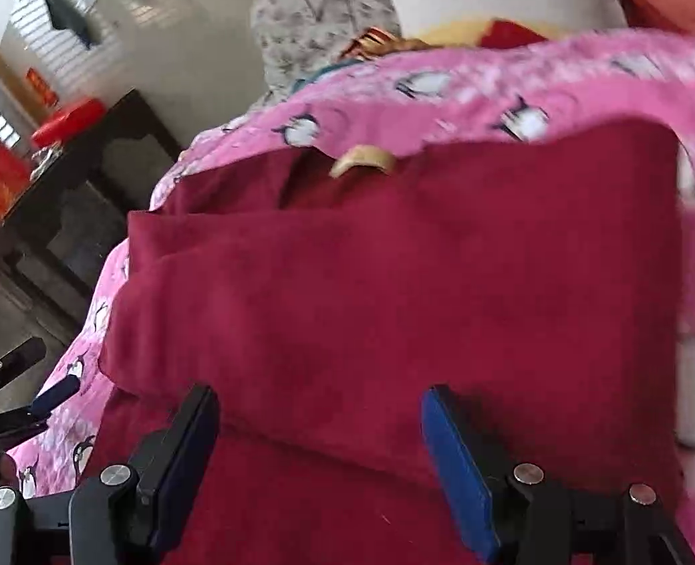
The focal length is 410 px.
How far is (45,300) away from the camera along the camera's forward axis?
1808mm

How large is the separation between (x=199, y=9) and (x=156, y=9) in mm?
211

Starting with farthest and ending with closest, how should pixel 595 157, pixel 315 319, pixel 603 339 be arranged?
1. pixel 315 319
2. pixel 595 157
3. pixel 603 339

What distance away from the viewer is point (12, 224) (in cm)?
109.8

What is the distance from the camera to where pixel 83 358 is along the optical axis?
1.183ft

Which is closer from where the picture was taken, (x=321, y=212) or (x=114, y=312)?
(x=321, y=212)

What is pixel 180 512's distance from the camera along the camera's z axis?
2.84 inches

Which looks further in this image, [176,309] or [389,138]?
[389,138]

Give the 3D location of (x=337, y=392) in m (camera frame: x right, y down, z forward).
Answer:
(-0.004, 0.046, 0.170)

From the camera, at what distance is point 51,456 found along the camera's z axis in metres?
0.30

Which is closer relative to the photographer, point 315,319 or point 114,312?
point 315,319

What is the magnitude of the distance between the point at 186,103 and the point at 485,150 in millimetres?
1638

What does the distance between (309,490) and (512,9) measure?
2.052 feet

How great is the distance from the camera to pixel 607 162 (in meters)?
0.12

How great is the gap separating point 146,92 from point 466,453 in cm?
190.9

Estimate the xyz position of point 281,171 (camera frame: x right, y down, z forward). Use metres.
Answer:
(-0.049, -0.083, 0.298)

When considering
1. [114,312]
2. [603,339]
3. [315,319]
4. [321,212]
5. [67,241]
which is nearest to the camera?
[603,339]

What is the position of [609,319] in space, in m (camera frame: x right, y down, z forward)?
(0.074, 0.010, 0.099)

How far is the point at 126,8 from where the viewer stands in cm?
117.1

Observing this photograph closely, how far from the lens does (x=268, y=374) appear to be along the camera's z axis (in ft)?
0.65

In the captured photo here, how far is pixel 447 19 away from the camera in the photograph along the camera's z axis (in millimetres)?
533

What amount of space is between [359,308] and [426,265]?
0.04 m

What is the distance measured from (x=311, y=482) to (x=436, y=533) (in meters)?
0.06
